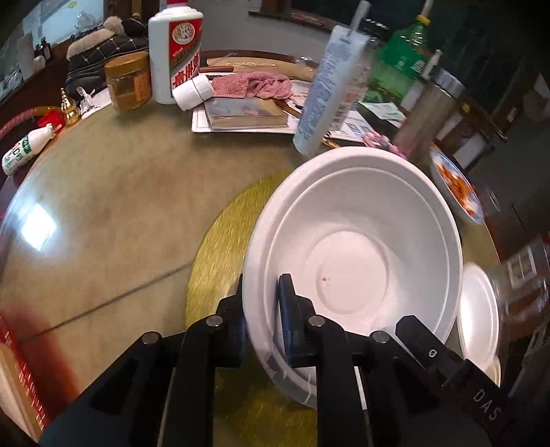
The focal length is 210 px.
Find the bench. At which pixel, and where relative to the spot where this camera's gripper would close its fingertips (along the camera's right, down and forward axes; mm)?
(102, 192), offset (-193, -75, 66)

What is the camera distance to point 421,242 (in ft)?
0.429

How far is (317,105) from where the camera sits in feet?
0.633

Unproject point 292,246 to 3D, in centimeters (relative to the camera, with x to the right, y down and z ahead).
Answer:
(1.7, 1.3, 13.3)

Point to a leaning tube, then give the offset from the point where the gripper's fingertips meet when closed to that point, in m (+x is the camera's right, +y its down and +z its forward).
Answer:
(329, 90), offset (0.064, -0.169, 0.042)

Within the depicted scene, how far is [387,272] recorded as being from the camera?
143 mm

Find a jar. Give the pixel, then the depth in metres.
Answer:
(128, 80), 0.199 metres

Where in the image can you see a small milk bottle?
[24,151]

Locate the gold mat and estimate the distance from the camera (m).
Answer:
(220, 247), 0.174 m

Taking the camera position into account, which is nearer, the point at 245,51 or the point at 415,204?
the point at 415,204

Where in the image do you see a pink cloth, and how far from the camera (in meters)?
(254, 83), 0.278 meters

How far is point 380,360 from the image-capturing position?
0.051 metres

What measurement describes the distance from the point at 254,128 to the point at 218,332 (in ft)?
0.785

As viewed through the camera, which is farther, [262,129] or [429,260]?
[262,129]

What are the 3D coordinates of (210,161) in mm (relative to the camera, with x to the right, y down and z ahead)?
(-66, -78, 245)

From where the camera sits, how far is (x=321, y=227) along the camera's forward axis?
14.7cm

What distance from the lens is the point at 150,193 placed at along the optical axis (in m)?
0.209

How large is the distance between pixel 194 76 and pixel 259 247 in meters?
0.291

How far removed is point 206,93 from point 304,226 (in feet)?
0.737

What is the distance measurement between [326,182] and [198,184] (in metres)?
0.148

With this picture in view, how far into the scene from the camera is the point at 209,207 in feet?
0.703

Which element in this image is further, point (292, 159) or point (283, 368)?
point (292, 159)

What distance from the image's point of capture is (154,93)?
0.246m
